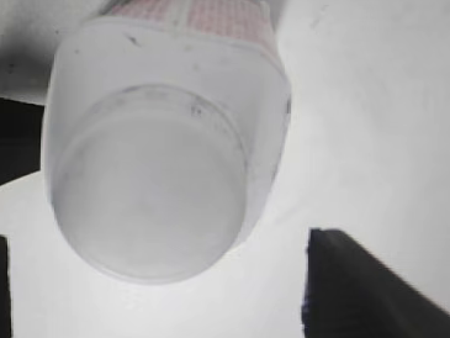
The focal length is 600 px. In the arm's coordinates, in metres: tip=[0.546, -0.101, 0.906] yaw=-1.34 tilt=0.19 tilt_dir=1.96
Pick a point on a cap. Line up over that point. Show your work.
Cap: pixel (146, 184)
Spot straight below the gripper: (160, 271)
Error right in the picture ≈ -0.003 m
Error up in the picture ≈ 0.019 m
Picture right, in the arm's axes = (cos(yaw), sin(yaw)) = (cos(-1.34), sin(-1.34)) = (0.229, -0.973)
Picture up, in the arm's axes = (-sin(yaw), cos(yaw)) = (0.973, 0.229)
Move = error right × picture right + error up × picture up = -0.003 × (0.229, -0.973) + 0.019 × (0.973, 0.229) = (0.018, 0.007) m
Goal = tip + move = (0.546, -0.101) + (0.018, 0.007) = (0.564, -0.094) m
Distance to move = √(0.018² + 0.007²) = 0.019 m
Already lined up (within 0.02 m)? 0.019 < 0.02, so yes
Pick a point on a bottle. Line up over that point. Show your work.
Bottle: pixel (261, 99)
Spot straight below the gripper: (160, 271)
Error right in the picture ≈ 0.018 m
Error up in the picture ≈ 0.028 m
Picture right, in the arm's axes = (cos(yaw), sin(yaw)) = (cos(-1.34), sin(-1.34)) = (0.229, -0.973)
Picture up, in the arm's axes = (-sin(yaw), cos(yaw)) = (0.973, 0.229)
Move = error right × picture right + error up × picture up = 0.018 × (0.229, -0.973) + 0.028 × (0.973, 0.229) = (0.031, -0.011) m
Goal = tip + move = (0.546, -0.101) + (0.031, -0.011) = (0.577, -0.112) m
Distance to move = √(0.031² + (-0.011)²) = 0.033 m
Already lined up (within 0.02 m)? 0.033 ≥ 0.02, so no
